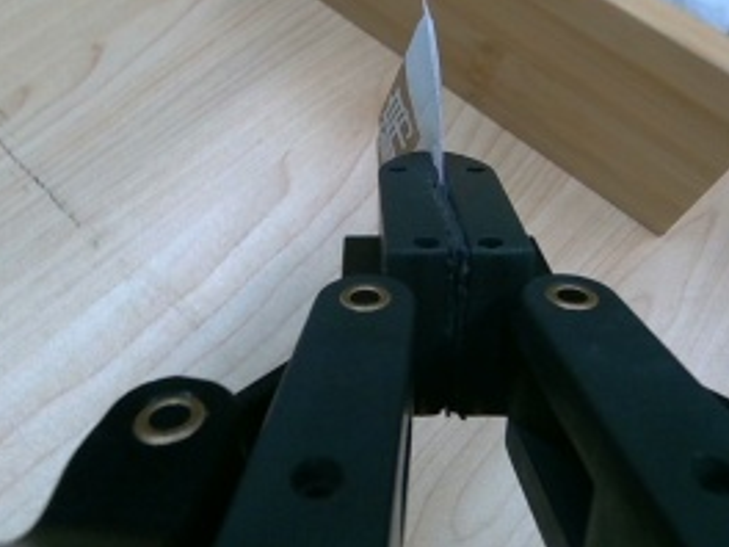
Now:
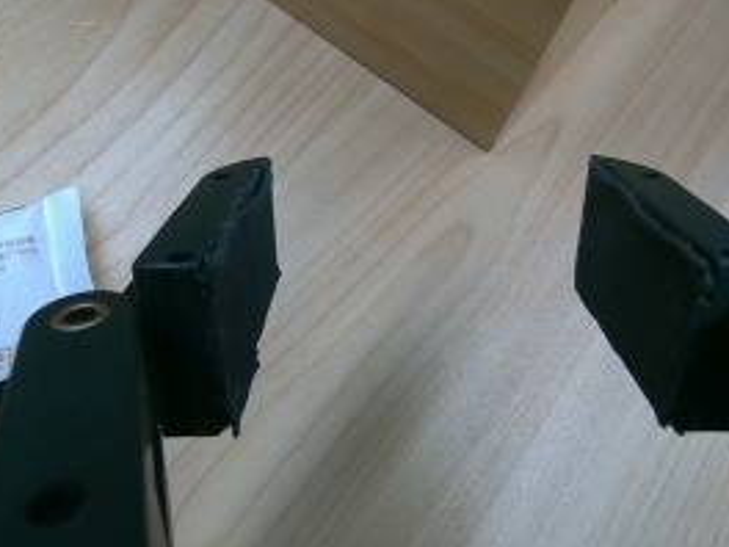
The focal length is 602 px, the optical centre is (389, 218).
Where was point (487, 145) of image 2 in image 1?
[660, 231]
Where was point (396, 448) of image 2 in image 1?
hidden
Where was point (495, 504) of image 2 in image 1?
hidden
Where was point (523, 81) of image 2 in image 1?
[702, 190]
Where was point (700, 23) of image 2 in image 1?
out of view
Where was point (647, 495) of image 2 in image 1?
out of view
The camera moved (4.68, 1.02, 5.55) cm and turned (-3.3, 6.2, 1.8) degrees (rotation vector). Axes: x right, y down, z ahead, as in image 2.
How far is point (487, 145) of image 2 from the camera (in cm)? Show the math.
Same point in image 1: (660, 231)
Lens distortion: small
Without the rotation = (660, 231) rotated by (3.3, -6.2, -1.8) degrees = (585, 189)
Parallax in x = 585 - 487 = 98 px
Pixels from centre = 585 - 389 = 196 px
Depth = (focal length × move right - pixels from centre × move ahead) / parallax = (602 × 4.68 - 196 × 5.55) / 98 = (2817.36 - 1087.8) / 98 = 1729.56 / 98 = 17.6 cm
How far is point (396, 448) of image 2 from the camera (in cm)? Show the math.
Same point in image 1: hidden, so can't triangulate
Depth by eye ≈ 13.6 cm
